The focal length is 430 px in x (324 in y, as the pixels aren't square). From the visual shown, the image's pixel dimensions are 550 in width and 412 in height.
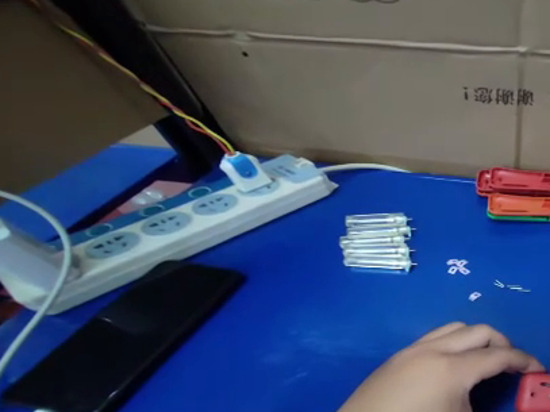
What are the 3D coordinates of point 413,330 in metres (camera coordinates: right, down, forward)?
(0.092, 0.124, 0.323)

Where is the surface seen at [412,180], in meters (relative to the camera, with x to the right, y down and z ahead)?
(0.140, -0.046, 0.505)

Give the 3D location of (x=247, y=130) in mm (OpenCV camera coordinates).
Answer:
(-23, -112, 605)

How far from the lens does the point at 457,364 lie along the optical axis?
8.32 inches

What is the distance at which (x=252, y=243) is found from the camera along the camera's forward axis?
0.472m

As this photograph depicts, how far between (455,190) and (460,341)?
0.277 m

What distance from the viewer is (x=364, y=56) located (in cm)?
44.0

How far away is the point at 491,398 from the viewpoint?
22.9cm

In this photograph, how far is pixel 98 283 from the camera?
452 millimetres

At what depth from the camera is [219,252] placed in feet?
1.565

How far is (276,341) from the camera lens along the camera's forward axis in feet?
1.172

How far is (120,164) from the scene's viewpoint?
0.679m

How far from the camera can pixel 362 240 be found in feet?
1.390
